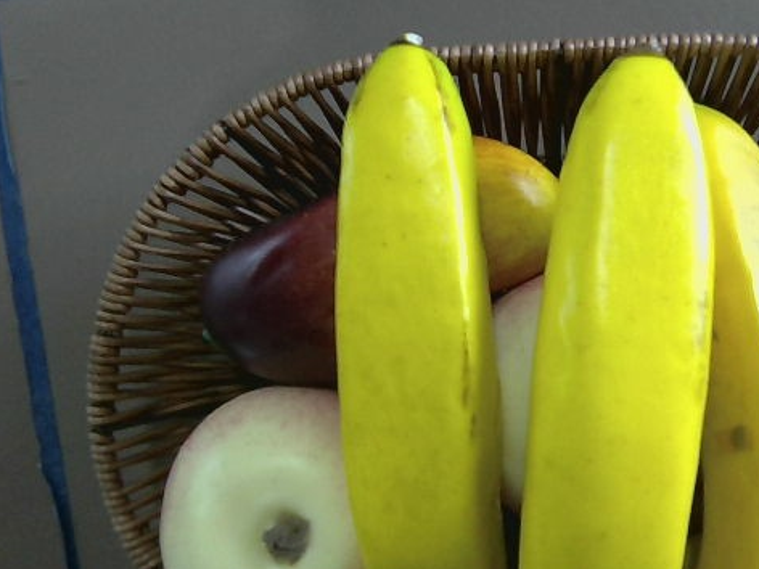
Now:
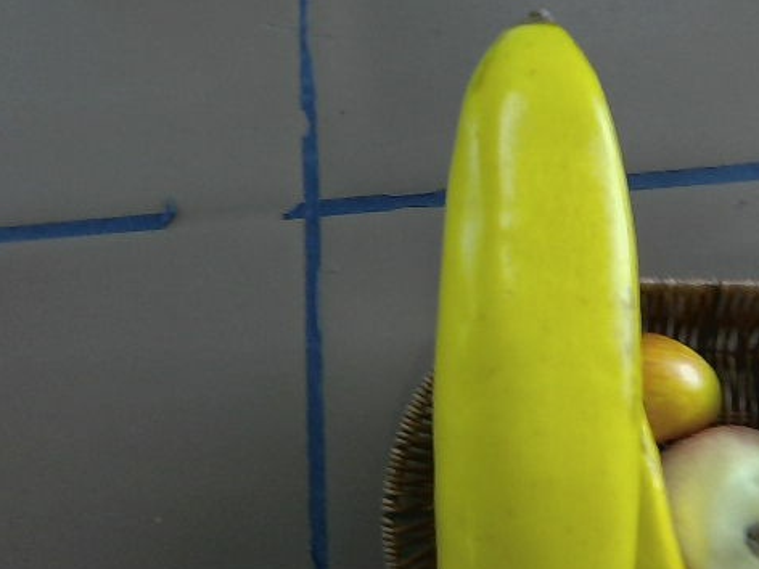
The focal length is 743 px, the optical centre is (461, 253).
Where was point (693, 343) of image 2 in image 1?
[539, 146]
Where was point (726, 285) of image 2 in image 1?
[572, 50]
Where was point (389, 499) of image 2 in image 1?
[98, 406]
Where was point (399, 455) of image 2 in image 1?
[103, 345]
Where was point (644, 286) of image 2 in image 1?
[444, 60]
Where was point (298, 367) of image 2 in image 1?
out of view
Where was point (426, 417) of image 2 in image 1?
[144, 284]
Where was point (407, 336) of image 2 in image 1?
[138, 169]
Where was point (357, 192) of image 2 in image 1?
out of view
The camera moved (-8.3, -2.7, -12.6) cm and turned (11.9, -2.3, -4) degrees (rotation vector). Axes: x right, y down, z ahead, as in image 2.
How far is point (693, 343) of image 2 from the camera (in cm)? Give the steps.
In image 1: (539, 146)
Lens distortion: small
Without the rotation = (539, 146) rotated by (-11.9, 2.3, 4) degrees = (571, 308)
Parallax in x = 571 − 693 = -122 px
Pixels from centre = 571 − 461 = 110 px
Depth = (focal length × move right − pixels from centre × move ahead) / parallax = (743 × (-8.3) − 110 × (-12.6)) / (-122) = (-6166.9 − (-1386)) / (-122) = -4780.9 / (-122) = 39.2 cm
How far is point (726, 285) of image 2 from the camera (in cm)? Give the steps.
In image 1: (572, 50)
Lens distortion: small
Without the rotation = (572, 50) rotated by (-11.9, 2.3, 4) degrees = (607, 217)
Parallax in x = 607 − 726 = -119 px
Pixels from centre = 607 − 461 = 146 px
Depth = (focal length × move right − pixels from centre × move ahead) / parallax = (743 × (-8.3) − 146 × (-12.6)) / (-119) = (-6166.9 − (-1839.6)) / (-119) = -4327.3 / (-119) = 36.4 cm
